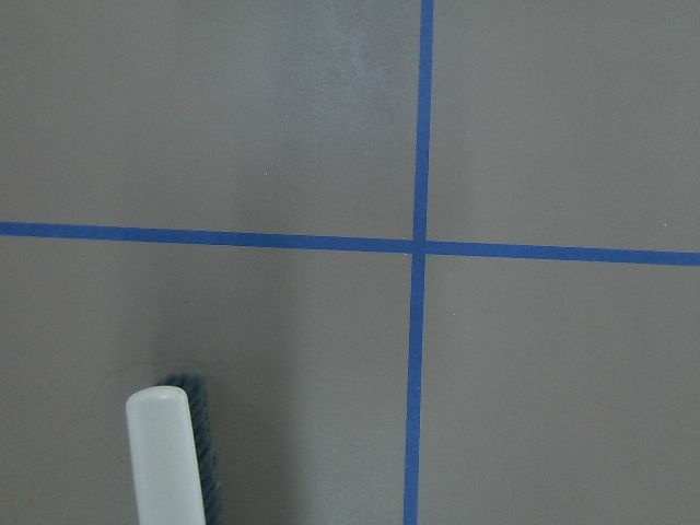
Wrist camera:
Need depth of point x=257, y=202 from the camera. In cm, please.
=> 36.9 centimetres.
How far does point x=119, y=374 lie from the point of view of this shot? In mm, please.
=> 357 millimetres.
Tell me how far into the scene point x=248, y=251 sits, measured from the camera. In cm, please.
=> 36.7 centimetres.
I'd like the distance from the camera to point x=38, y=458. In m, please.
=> 0.350 metres.
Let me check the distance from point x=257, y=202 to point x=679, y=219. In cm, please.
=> 31.6 centimetres.
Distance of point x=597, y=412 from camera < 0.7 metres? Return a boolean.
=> True
